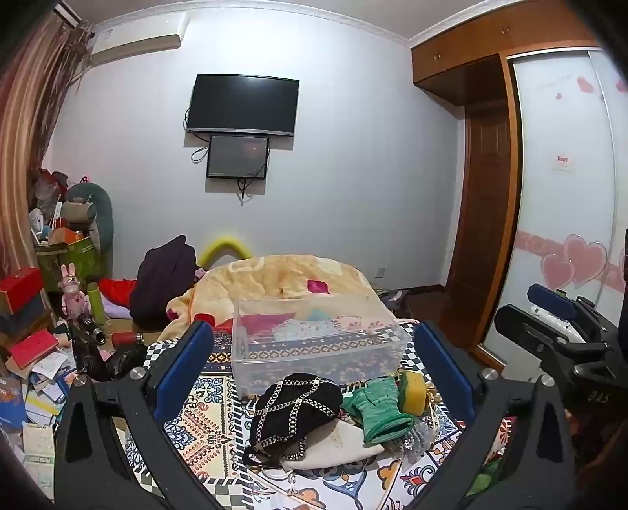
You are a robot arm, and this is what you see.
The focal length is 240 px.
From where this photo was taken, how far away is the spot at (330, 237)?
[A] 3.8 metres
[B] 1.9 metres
[B] 1.9 metres
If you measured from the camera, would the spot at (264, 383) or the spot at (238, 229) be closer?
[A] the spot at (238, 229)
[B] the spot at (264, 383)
[B] the spot at (264, 383)
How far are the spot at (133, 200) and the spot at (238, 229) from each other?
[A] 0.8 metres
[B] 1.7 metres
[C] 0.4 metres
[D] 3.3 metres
[A] 0.8 metres
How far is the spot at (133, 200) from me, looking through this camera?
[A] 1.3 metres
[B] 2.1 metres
[A] 1.3 metres
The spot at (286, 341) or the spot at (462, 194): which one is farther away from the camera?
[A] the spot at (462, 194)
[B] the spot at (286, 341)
[A] the spot at (462, 194)
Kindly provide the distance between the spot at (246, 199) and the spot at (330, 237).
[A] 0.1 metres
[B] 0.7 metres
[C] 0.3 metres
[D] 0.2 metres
[B] 0.7 metres
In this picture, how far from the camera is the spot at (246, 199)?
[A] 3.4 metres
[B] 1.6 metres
[B] 1.6 metres
